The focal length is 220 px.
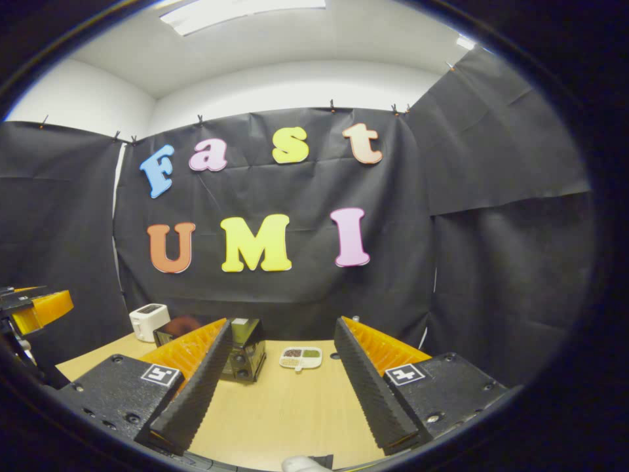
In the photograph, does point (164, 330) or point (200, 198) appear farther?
point (200, 198)

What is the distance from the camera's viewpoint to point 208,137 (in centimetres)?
96.4

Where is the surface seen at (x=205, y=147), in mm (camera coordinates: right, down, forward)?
(-583, -568, 950)

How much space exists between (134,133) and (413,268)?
2047 mm

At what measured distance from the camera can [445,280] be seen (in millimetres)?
794

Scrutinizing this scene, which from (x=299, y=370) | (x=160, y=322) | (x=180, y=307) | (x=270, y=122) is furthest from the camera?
(x=270, y=122)

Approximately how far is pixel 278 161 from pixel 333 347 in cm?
101.2

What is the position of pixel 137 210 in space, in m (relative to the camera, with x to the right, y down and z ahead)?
(-0.986, -0.179, 0.862)

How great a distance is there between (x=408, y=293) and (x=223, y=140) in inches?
51.88

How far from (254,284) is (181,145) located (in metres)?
1.003

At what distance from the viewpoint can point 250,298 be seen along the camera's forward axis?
3.021ft

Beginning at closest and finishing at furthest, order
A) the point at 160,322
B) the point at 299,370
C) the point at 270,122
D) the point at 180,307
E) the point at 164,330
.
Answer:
the point at 164,330 < the point at 299,370 < the point at 160,322 < the point at 180,307 < the point at 270,122

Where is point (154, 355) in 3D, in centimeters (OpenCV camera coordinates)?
(-8.0, 7.3, 6.7)

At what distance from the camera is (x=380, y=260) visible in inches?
36.43

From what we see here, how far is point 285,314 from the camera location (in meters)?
0.918

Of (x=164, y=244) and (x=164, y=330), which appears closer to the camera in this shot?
(x=164, y=330)

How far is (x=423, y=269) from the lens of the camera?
899mm

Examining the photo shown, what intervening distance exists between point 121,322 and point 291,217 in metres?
1.111

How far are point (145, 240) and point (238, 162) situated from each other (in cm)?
71.7

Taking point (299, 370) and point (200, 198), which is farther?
point (200, 198)

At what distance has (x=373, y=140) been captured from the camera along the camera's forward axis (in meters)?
0.959

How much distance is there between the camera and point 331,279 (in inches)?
36.35

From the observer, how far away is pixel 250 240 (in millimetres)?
942
